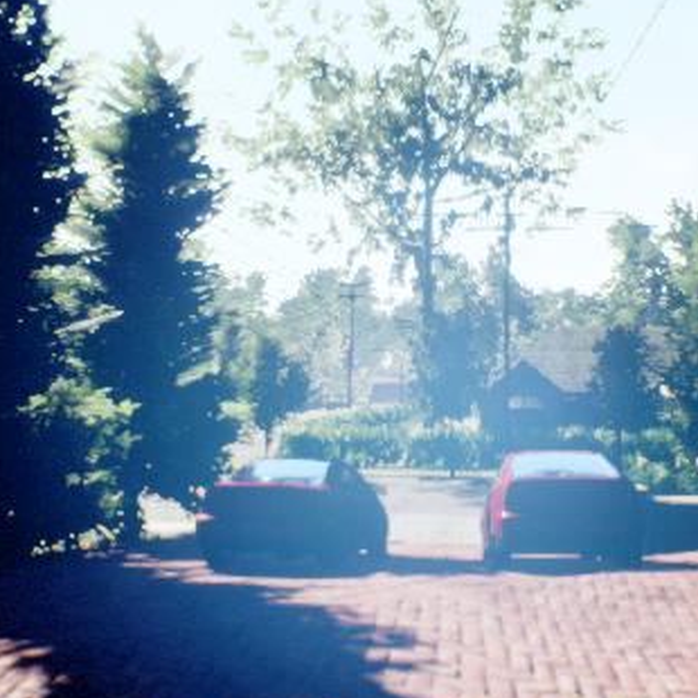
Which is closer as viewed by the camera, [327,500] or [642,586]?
[642,586]

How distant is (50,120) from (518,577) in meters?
11.0

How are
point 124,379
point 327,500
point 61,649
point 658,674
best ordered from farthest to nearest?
point 124,379 > point 327,500 > point 61,649 > point 658,674

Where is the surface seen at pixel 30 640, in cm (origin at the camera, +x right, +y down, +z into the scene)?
(-258, 239, 663)

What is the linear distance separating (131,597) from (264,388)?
23.9 meters

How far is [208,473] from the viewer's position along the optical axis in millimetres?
17249

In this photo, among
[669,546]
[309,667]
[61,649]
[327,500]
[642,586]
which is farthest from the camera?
[669,546]

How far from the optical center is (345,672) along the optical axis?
5523 millimetres

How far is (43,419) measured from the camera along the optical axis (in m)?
13.4

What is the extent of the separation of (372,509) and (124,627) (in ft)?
20.1

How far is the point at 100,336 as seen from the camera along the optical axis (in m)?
16.7

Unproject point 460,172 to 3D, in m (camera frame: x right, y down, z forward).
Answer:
(5.56, -8.70, 34.29)

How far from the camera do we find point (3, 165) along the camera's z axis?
1272 cm

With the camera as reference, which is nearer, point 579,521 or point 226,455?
point 579,521

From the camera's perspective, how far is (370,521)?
12.4 meters

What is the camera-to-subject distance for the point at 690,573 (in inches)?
311

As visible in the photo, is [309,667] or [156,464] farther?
[156,464]

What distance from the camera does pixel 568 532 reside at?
28.4 ft

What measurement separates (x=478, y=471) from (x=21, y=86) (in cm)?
2391

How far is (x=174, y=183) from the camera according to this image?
18639mm

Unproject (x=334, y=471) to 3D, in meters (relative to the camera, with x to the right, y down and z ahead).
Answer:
(-0.15, 1.80, 11.10)

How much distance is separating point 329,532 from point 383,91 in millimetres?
24561

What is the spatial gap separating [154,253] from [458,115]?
65.5 ft
